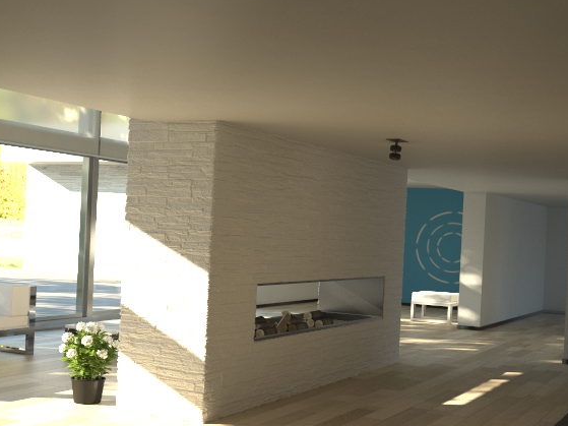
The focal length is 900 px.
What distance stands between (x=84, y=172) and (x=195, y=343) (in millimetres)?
5613

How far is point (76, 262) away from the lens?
1083 centimetres

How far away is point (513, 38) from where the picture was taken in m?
3.12

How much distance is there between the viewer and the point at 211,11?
292cm

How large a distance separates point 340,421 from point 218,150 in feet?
6.52

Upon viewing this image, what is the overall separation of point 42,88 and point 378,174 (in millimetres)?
4231

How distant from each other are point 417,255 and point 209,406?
11350mm

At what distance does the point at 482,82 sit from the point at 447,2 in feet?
4.53

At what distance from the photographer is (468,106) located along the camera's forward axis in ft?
15.5

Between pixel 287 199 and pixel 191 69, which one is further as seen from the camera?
pixel 287 199

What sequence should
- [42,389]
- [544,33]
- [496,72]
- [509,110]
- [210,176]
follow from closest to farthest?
[544,33]
[496,72]
[509,110]
[210,176]
[42,389]

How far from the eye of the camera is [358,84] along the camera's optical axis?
13.8 feet

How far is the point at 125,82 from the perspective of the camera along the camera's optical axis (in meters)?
4.45

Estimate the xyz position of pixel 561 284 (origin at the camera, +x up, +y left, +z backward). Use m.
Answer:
(-1.31, -5.09, -16.63)

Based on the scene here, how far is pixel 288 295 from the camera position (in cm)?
1570

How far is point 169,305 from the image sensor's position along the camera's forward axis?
5.90 meters

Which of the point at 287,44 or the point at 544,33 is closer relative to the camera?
the point at 544,33

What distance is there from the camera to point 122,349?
238 inches

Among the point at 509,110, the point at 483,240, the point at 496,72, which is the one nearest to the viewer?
the point at 496,72

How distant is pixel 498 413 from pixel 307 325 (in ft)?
5.98

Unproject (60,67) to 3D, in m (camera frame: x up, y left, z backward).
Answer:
(0.66, 1.02, -4.09)

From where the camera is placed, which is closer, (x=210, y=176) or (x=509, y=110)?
(x=509, y=110)

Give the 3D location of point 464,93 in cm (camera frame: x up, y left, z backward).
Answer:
(57, -86, -431)
